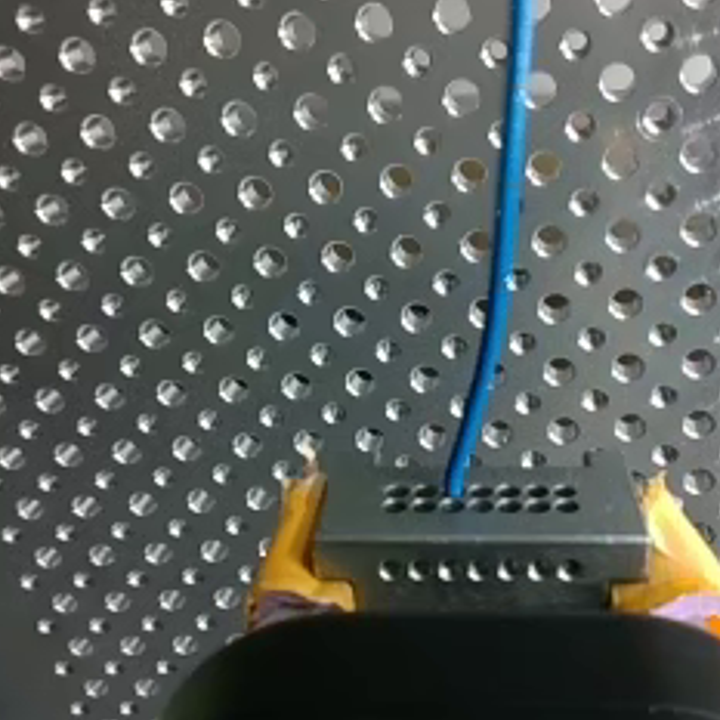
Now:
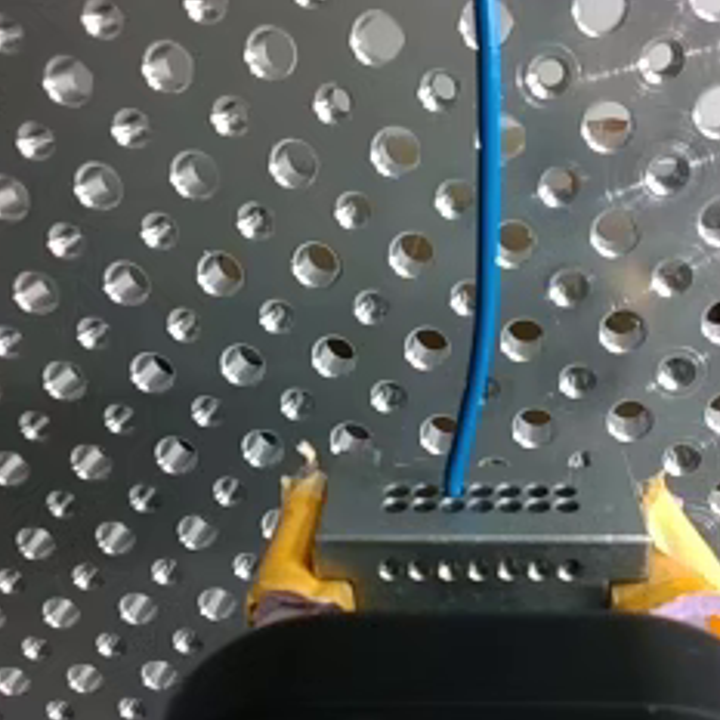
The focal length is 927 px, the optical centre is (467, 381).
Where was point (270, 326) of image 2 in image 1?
[439, 289]
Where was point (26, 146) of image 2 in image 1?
[272, 156]
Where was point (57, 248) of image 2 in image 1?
[287, 229]
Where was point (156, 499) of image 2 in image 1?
[340, 414]
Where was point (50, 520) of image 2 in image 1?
[260, 429]
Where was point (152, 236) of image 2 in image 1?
[359, 222]
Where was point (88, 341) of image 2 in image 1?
[303, 297]
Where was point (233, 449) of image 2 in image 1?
[403, 378]
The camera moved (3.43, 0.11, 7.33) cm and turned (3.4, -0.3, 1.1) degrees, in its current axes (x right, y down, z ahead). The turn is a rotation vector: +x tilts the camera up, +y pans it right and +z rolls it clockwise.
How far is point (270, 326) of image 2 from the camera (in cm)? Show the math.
Match in image 1: (439, 289)
Lens distortion: small
Without the rotation = (439, 289) rotated by (-3.4, 0.3, -1.1) degrees = (443, 345)
Parallax in x = 443 − 270 = 173 px
Pixels from centre = 443 − 467 = -24 px
Depth = (focal length × move right − pixels from centre × move ahead) / parallax = (927 × 3.43 − (-24) × 7.33) / 173 = (3179.61 − (-175.92)) / 173 = 3355.53 / 173 = 19.4 cm
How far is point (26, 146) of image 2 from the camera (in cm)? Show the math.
Match in image 1: (272, 156)
Lens distortion: small
Without the rotation = (272, 156) rotated by (-3.4, 0.3, -1.1) degrees = (276, 217)
Parallax in x = 276 − 26 = 250 px
Pixels from centre = 276 − 467 = -191 px
Depth = (focal length × move right − pixels from centre × move ahead) / parallax = (927 × 3.43 − (-191) × 7.33) / 250 = (3179.61 − (-1400.03)) / 250 = 4579.64 / 250 = 18.3 cm
